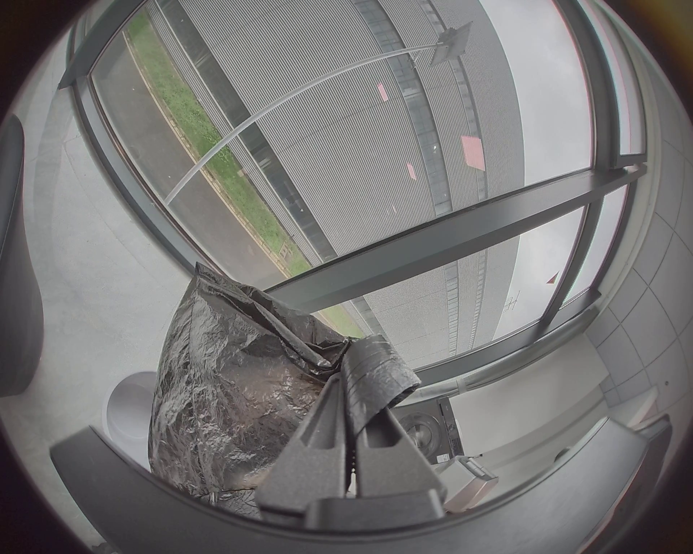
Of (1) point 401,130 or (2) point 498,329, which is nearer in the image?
(1) point 401,130

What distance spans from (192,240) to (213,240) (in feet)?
0.341

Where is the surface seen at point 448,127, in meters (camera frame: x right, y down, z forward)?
(0.337, -0.507, 0.473)

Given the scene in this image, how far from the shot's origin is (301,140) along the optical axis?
48.7 cm

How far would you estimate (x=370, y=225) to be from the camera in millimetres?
636

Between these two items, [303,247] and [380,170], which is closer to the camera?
[380,170]

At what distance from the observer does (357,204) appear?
58.2cm

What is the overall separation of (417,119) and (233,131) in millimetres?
604

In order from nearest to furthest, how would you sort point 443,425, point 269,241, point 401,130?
point 401,130, point 269,241, point 443,425

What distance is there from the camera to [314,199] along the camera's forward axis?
570 mm

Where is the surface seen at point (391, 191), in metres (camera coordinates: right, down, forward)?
(0.141, -0.280, 0.560)

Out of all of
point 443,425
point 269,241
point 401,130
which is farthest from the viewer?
point 443,425

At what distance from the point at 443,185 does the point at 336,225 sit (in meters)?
0.389

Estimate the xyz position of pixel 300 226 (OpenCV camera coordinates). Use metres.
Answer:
(-0.160, -0.178, 0.622)

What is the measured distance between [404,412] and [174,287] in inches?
79.94

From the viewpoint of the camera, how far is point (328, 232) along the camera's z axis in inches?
25.27

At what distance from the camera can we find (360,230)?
0.646 metres

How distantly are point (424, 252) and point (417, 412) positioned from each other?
172.2cm

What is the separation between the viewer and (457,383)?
1.665 m

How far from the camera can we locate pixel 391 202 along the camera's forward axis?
1.916 feet

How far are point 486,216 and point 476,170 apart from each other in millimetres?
162

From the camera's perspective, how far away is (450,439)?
1209 mm
